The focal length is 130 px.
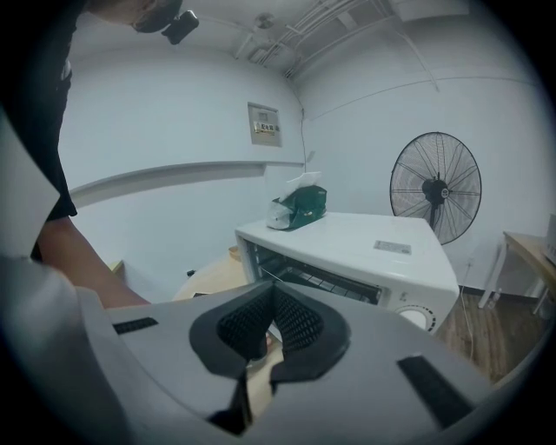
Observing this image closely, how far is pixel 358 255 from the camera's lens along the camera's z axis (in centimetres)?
14.4

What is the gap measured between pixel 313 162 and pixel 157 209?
197.4 centimetres

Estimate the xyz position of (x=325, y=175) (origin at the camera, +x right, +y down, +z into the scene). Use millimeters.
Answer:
(679, -609, 1678)

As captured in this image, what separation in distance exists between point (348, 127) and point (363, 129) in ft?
0.61

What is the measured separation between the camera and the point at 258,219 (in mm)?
1656

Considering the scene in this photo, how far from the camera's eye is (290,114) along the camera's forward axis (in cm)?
160.3

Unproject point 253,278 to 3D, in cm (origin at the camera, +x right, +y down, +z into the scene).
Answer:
(-6.8, 17.9, 37.8)

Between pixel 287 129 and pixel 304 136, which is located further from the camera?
pixel 304 136

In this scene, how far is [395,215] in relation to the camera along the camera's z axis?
2.370 ft

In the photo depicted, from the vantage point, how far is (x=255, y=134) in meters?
1.38

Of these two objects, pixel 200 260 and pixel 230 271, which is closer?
pixel 230 271

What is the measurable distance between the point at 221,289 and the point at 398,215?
114.3cm

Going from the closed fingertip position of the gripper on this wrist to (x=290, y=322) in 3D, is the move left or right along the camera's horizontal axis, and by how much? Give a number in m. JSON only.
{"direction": "right", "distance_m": 0.018}

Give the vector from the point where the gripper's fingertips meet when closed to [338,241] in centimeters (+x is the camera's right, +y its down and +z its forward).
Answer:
(10.4, -2.0, 8.4)

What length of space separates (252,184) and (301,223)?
139.8cm

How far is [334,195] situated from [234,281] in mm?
1589

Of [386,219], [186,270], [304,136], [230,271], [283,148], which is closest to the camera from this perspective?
[386,219]

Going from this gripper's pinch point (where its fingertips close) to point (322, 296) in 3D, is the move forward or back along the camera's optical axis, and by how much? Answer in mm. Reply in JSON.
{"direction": "back", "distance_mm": 24}

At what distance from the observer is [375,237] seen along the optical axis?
0.574 ft

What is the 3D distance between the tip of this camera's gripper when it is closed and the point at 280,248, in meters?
0.11

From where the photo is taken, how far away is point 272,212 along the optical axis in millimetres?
275

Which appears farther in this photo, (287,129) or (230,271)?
(287,129)

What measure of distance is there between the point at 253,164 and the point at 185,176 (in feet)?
2.58

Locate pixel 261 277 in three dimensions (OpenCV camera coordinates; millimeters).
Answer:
(-43, 184, 397)

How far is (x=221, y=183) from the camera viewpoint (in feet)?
4.44

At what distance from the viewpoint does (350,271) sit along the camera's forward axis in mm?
131

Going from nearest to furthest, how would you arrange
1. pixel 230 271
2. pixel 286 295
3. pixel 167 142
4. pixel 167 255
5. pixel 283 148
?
pixel 286 295
pixel 230 271
pixel 167 142
pixel 167 255
pixel 283 148
